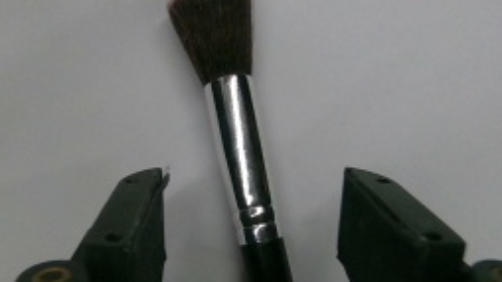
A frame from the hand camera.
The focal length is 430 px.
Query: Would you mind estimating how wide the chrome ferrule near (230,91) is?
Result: It's about 1.2 cm across.
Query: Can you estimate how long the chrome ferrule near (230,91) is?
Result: Approximately 4.7 cm.
